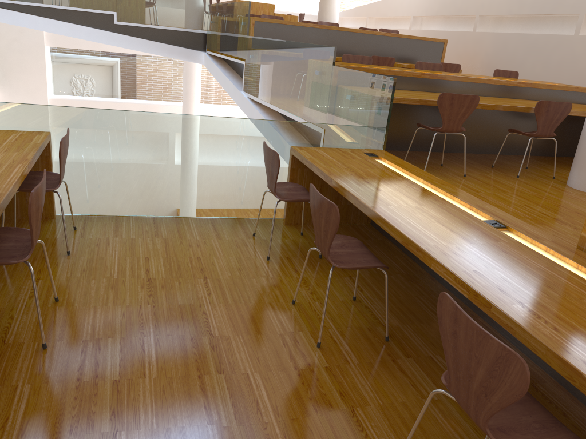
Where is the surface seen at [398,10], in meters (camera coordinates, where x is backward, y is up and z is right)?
(-11.00, 4.55, 2.28)

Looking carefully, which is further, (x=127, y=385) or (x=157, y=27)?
(x=157, y=27)

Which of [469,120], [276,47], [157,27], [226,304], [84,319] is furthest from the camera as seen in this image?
[157,27]

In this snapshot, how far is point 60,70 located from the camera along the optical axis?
42.8ft

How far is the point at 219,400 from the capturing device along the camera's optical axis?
1973 millimetres

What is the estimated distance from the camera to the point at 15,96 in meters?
12.6

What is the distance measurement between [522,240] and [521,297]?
704mm

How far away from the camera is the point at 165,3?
8.98 metres

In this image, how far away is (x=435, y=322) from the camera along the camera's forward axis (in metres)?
2.72

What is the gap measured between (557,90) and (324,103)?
2693 millimetres

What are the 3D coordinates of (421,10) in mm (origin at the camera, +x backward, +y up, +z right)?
(-10116, 4181, 2561)

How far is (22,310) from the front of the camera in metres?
2.43

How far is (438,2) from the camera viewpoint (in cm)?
957

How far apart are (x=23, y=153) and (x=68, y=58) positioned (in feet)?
38.4

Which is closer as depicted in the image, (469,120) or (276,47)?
(469,120)

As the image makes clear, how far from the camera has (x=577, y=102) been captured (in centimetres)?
571

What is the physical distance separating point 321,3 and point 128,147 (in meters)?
7.79

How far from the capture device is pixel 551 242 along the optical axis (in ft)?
7.53

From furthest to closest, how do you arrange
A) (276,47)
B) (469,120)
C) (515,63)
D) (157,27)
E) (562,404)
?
(157,27)
(515,63)
(276,47)
(469,120)
(562,404)

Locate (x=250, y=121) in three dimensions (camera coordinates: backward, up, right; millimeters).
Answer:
(-3675, 711, -309)

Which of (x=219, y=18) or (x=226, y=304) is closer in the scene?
(x=226, y=304)

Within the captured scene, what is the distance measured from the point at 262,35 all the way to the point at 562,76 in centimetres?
413

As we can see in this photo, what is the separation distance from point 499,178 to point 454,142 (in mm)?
1020
